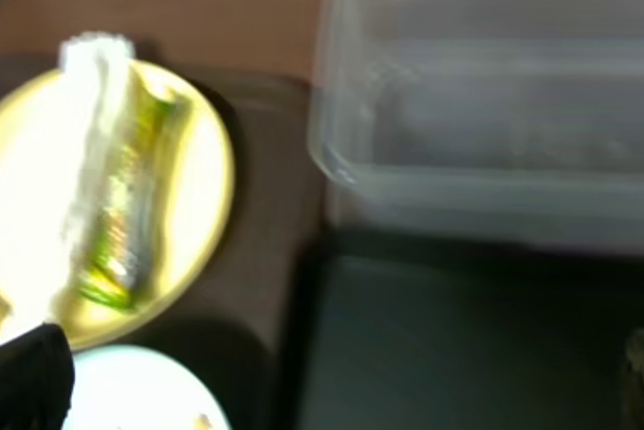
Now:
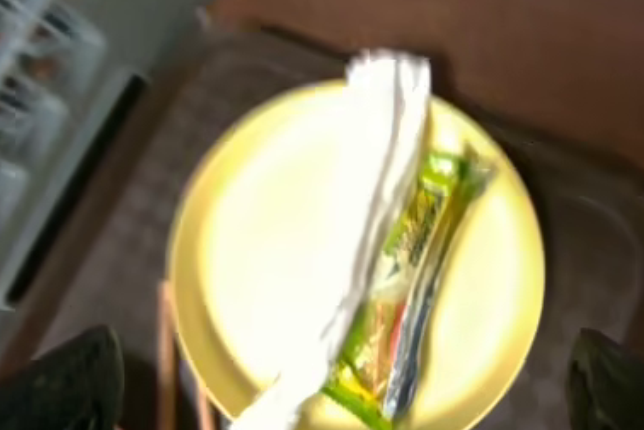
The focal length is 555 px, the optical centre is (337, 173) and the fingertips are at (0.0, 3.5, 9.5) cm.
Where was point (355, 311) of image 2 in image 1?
[93, 222]
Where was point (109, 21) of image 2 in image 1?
out of view
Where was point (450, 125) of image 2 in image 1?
[153, 77]
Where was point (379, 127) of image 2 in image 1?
[89, 85]
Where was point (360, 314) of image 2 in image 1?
[100, 226]
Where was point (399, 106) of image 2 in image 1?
[104, 68]
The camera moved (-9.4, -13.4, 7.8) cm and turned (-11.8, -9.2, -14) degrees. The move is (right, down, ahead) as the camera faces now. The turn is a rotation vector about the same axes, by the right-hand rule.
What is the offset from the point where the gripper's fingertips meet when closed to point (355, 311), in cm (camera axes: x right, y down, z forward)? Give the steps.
Match in image 1: (93, 222)
Lens distortion: small
Without the rotation = (93, 222) rotated by (11.8, 9.2, 14) degrees = (199, 61)
Parallax in y = 61 − 311 = -250 px
Pixels from centre = 61 − 173 = -112 px
Depth = (focal length × move down − pixels from centre × move ahead) ÷ parallax = (555 × (-13.4) − (-112) × 7.8) ÷ (-250) = (-7437 − (-873.6)) ÷ (-250) = -6563.4 ÷ (-250) = 26.3 cm
Right of the camera = (x − centre x) × depth ÷ focal length = (355 − 337) × 26.3 ÷ 555 = 0.9 cm
Down from the camera = (y − centre y) × depth ÷ focal length = (311 − 173) × 26.3 ÷ 555 = 6.5 cm
From the fingertips = (right, down, depth) − fingertips = (0.9, 6.5, 26.3) − (0.0, 3.5, 9.5) = (0.9, 3.0, 16.8) cm
Between the fingers? no
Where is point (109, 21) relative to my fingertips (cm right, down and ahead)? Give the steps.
Match in image 1: out of view, so can't triangulate
Depth ≈ 28.8 cm
Right of the camera = (x − centre x) × depth ÷ focal length = (109 − 337) × 28.8 ÷ 555 = -11.8 cm
Down from the camera = (y − centre y) × depth ÷ focal length = (21 − 173) × 28.8 ÷ 555 = -7.9 cm
From the fingertips = (right, down, depth) − fingertips = (-11.8, -7.9, 28.8) − (0.0, 3.5, 9.5) = (-11.8, -11.4, 19.3) cm
Between the fingers? no
